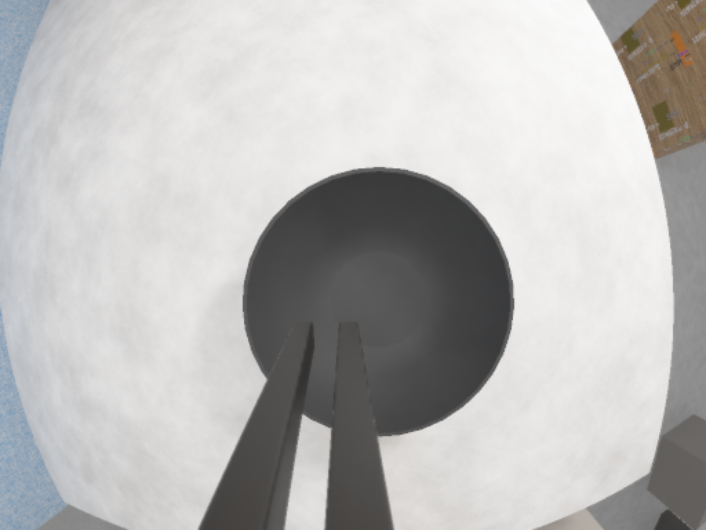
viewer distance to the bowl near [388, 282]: 10 in
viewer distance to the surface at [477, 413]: 10 in
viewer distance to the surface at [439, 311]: 10 in
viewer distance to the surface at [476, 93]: 10 in
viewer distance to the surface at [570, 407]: 10 in
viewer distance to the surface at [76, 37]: 11 in
